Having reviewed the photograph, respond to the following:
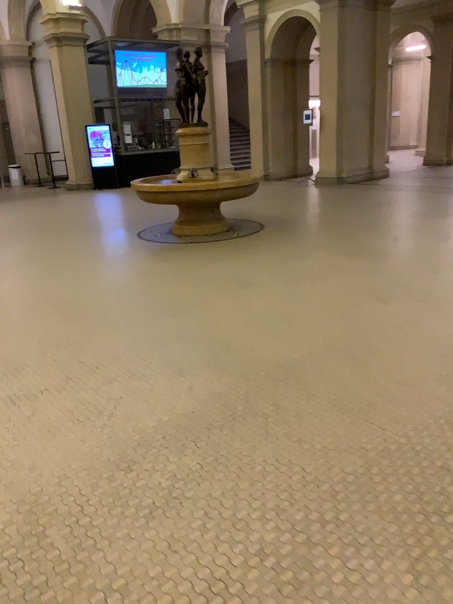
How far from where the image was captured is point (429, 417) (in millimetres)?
2486

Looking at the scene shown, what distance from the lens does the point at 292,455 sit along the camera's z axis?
228cm

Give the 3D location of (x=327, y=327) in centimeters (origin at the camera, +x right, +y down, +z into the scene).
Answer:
(75, 24, 368)

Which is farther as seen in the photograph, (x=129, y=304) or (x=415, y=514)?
(x=129, y=304)

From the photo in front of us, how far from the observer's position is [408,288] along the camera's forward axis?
439 centimetres

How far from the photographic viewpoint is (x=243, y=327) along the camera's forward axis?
377 centimetres

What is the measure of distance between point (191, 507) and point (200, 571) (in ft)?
1.01

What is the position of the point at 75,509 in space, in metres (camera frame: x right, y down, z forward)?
(-0.60, 0.86, 2.01)

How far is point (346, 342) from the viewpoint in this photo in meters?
3.42

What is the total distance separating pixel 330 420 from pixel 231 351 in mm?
1017

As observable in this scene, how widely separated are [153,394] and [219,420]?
1.61 feet

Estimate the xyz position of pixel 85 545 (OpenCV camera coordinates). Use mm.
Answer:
(-513, 912, 1833)

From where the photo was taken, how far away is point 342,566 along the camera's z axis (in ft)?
5.53

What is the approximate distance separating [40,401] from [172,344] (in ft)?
3.27

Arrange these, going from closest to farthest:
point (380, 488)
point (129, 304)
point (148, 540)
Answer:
point (148, 540) < point (380, 488) < point (129, 304)

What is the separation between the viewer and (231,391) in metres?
2.86

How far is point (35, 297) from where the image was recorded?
4727mm

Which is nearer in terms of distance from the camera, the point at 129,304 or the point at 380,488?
the point at 380,488

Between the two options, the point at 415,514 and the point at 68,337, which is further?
the point at 68,337

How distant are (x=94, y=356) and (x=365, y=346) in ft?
6.00

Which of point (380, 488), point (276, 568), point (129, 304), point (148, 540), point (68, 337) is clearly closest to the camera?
point (276, 568)

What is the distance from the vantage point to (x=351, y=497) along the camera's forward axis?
6.53 feet

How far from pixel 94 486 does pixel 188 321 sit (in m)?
1.95
